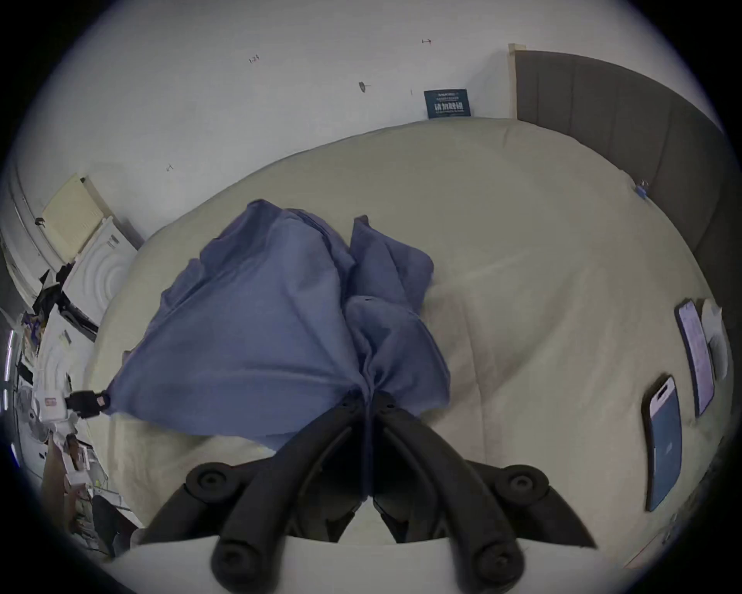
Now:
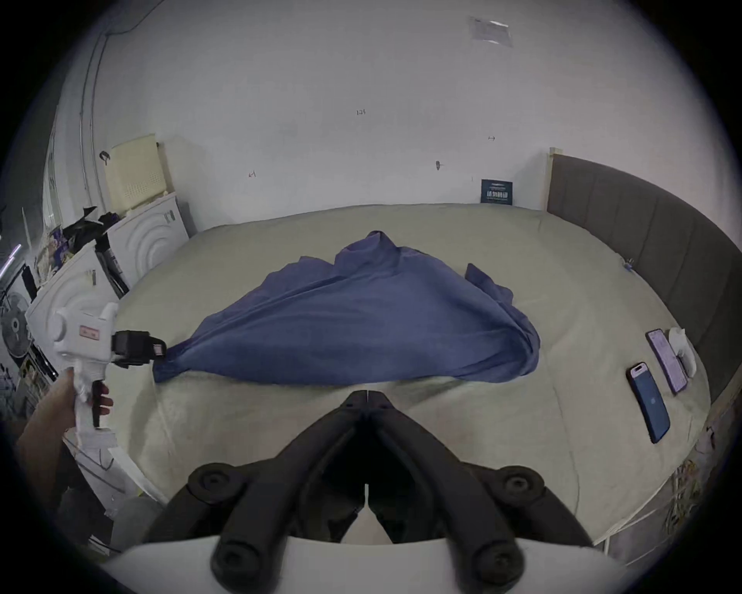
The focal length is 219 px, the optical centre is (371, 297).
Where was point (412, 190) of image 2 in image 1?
[339, 123]
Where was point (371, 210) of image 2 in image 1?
[290, 161]
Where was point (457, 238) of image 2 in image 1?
[377, 173]
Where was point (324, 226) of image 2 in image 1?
[235, 200]
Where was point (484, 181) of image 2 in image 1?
[427, 93]
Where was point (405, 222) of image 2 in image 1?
[318, 168]
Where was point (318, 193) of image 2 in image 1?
[236, 160]
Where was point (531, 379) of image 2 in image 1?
hidden
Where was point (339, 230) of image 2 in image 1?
[245, 202]
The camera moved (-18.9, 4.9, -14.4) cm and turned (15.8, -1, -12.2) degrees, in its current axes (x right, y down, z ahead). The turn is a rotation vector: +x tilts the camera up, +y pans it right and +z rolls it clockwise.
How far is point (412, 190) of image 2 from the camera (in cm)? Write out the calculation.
Same point in image 1: (339, 123)
Lens distortion: too large to triangulate
Depth by eye ≈ 97.1 cm
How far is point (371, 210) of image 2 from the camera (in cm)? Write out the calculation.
Same point in image 1: (290, 161)
Lens distortion: too large to triangulate
Depth by eye ≈ 92.1 cm
